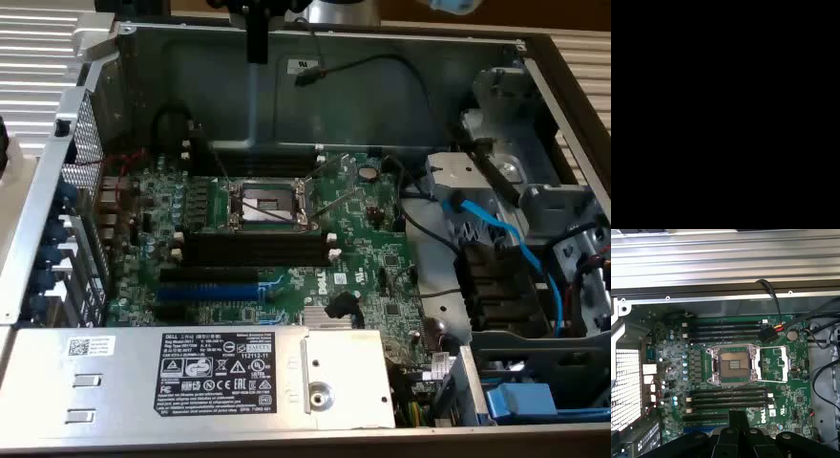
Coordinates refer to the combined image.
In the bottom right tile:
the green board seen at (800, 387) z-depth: 35.8 centimeters
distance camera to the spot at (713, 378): 35.2 centimeters
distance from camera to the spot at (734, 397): 35.3 centimeters
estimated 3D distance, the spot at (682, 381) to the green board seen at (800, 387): 22.4 centimeters
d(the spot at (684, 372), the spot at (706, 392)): 5.5 centimeters
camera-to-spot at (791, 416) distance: 35.5 centimeters
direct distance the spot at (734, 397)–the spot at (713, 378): 5.3 centimeters
